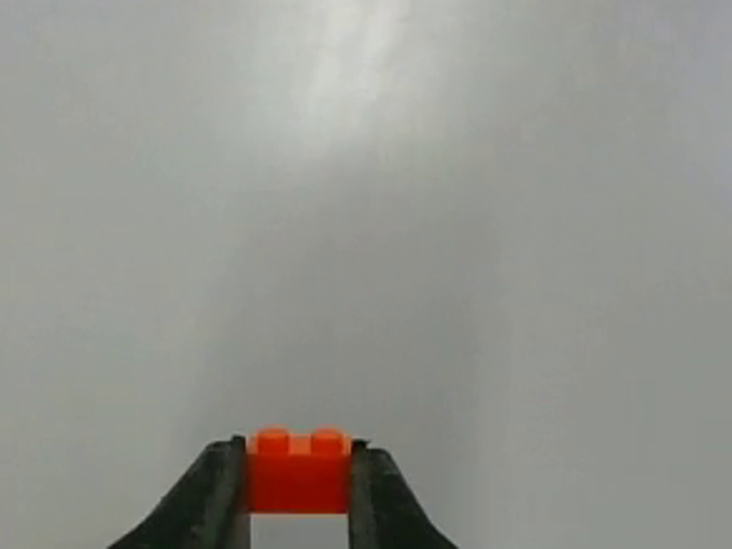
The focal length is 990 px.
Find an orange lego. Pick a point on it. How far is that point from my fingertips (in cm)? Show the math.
Where the fingertips would meet: pixel (300, 467), depth ≈ 14.9 cm
Orange lego: pixel (294, 470), depth ≈ 15.3 cm
Forward = object depth - fingertip depth = 15.3 - 14.9 = 0.4 cm
Right of the fingertips ≈ -0.1 cm
Down from the fingertips ≈ 0.1 cm
Straight-line distance = √(forward² + right² + down²) = √(0.4² + (-0.1)² + 0.1²) = 0.4 cm
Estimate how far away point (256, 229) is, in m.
0.245
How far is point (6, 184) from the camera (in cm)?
24.3
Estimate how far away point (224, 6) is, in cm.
23.6
